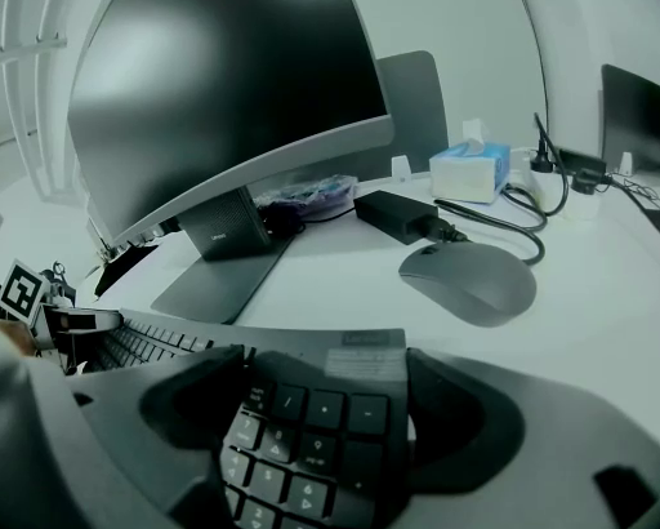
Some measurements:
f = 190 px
Looking at this photo, what's the depth of the spot at (227,297)? Give it in cm. -> 21.3
How far back from the lens is the grey mouse near (471,280)? Give it in cm. -> 12.5
If you measured from the camera, would the spot at (379,337) or the spot at (258,284) be closer? -> spot at (379,337)
the depth at the spot at (490,172)? Give it in cm. -> 20.1
Estimate how far the spot at (379,337) lies from the grey mouse near (471,280) in the physical scene. Give it in cm. -> 8.2
how far is the spot at (490,172) from the spot at (258,284) in real life
Give it in cm. -> 33.3
dist the spot at (227,297) to the spot at (279,84)? Give it in cm. -> 21.5
